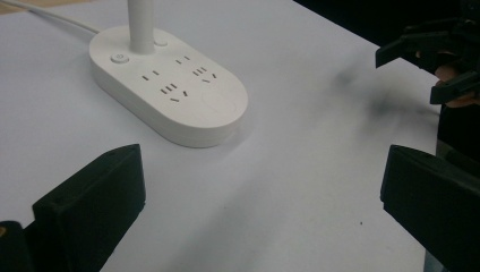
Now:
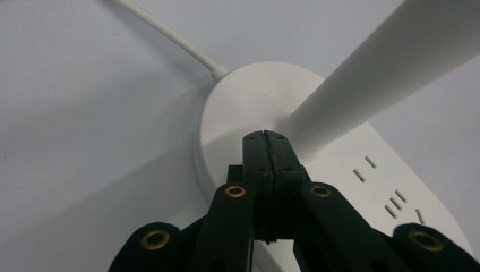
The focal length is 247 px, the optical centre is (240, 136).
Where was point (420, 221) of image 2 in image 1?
[214, 77]
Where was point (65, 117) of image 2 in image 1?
[17, 60]
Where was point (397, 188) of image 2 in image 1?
[202, 66]
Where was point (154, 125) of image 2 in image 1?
[70, 62]
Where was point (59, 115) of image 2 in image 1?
[13, 60]
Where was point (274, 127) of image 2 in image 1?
[128, 45]
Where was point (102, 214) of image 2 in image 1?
[40, 94]
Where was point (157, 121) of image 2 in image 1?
[72, 61]
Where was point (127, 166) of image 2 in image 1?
[54, 77]
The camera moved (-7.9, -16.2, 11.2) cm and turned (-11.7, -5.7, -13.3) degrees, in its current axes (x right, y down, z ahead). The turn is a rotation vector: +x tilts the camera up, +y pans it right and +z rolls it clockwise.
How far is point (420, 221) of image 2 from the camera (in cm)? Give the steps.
In image 1: (214, 77)
Lens distortion: small
With the camera's turn undone = (214, 77) rotated by (11.7, 5.7, 13.3) degrees = (259, 19)
Shift in y = 19 - 221 = -202 px
Pixels from centre = 19 - 136 = -117 px
Depth = (focal length × move down - pixels from centre × move ahead) / shift = (247 × (-16.2) - (-117) × 11.2) / (-202) = (-4001.4 - (-1310.4)) / (-202) = -2691 / (-202) = 13.3 cm
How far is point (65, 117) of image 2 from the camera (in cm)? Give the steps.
In image 1: (17, 60)
Lens distortion: small
With the camera's turn undone = (17, 60) rotated by (11.7, 5.7, 13.3) degrees = (66, -40)
Shift in y = -40 - 117 = -157 px
Pixels from centre = -40 - 136 = -176 px
Depth = (focal length × move down - pixels from centre × move ahead) / shift = (247 × (-16.2) - (-176) × 11.2) / (-157) = (-4001.4 - (-1971.2)) / (-157) = -2030.2 / (-157) = 12.9 cm
